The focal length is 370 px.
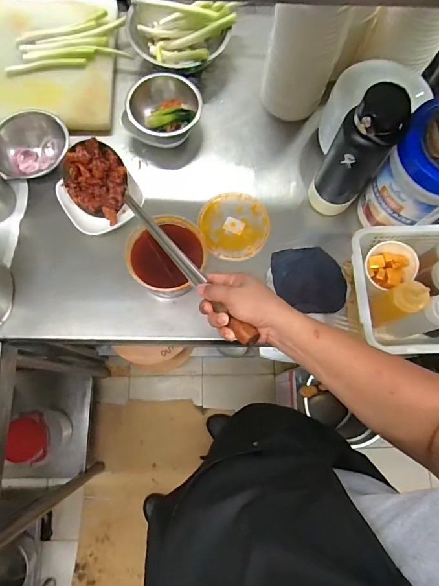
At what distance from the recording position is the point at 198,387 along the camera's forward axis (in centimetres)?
137.9

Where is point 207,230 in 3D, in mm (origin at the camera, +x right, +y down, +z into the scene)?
(-24, -123, 729)

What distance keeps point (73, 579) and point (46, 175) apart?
1286 millimetres

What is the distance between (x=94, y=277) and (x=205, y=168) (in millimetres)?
324

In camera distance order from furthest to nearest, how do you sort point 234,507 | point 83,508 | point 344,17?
point 83,508 → point 344,17 → point 234,507

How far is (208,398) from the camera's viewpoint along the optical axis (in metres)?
1.38

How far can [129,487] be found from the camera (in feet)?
4.21

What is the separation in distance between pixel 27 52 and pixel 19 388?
953 millimetres

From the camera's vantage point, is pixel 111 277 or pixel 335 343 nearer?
pixel 335 343

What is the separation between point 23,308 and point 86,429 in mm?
646

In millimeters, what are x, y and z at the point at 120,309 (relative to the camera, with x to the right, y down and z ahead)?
(-193, 33, 714)

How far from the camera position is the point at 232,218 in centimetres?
73.7

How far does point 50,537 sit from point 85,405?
488 mm

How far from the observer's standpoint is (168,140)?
2.505ft

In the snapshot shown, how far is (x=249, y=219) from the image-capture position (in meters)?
0.75

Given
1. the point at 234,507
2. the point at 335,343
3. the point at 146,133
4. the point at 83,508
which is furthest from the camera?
the point at 83,508

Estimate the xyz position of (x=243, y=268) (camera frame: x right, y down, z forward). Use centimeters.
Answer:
(4.8, -4.7, 72.4)

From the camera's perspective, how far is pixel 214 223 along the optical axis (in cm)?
73.5

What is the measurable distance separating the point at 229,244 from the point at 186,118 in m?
0.27

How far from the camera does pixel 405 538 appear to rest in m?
0.21

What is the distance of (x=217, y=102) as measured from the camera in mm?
785

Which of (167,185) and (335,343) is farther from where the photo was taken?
(167,185)

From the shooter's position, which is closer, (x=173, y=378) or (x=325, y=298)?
(x=325, y=298)
